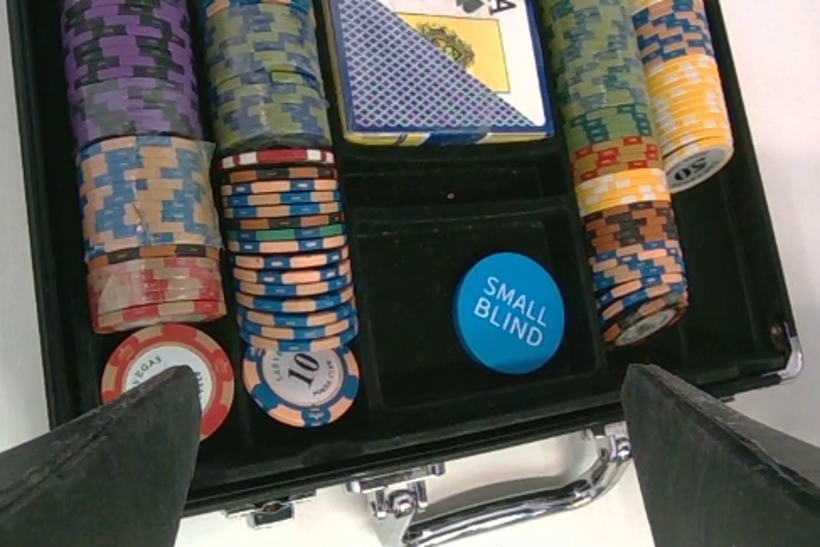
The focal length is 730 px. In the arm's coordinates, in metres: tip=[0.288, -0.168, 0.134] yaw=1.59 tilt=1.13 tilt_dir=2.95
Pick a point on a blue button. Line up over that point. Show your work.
Blue button: pixel (507, 297)
Going straight down, the gripper lands at: (295, 406)
Error right in the image ≈ 0.089 m
Error up in the image ≈ 0.046 m
Image right, in the arm's axes = (cos(yaw), sin(yaw)) = (cos(1.59), sin(1.59)) = (-0.019, 1.000)
Image up, in the arm's axes = (-sin(yaw), cos(yaw)) = (-1.000, -0.019)
Move = error right × image right + error up × image up = 0.089 × (-0.019, 1.000) + 0.046 × (-1.000, -0.019) = (-0.048, 0.088) m
Goal = tip + move = (0.288, -0.168) + (-0.048, 0.088) = (0.240, -0.080) m
Length of the move = √((-0.048)² + 0.088²) = 0.100 m
Lined up before moving (within 0.02 m)? 0.100 ≥ 0.02, so no
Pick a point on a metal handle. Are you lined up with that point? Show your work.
Metal handle: pixel (418, 527)
Going straight down, the gripper lands at: (295, 406)
Error right in the image ≈ 0.054 m
Error up in the image ≈ -0.042 m
Image right, in the arm's axes = (cos(yaw), sin(yaw)) = (cos(1.59), sin(1.59)) = (-0.019, 1.000)
Image up, in the arm's axes = (-sin(yaw), cos(yaw)) = (-1.000, -0.019)
Move = error right × image right + error up × image up = 0.054 × (-0.019, 1.000) + (-0.042) × (-1.000, -0.019) = (0.041, 0.055) m
Goal = tip + move = (0.288, -0.168) + (0.041, 0.055) = (0.329, -0.113) m
Length of the move = √(0.041² + 0.055²) = 0.069 m
Lined up (within 0.02 m)? 0.069 ≥ 0.02, so no
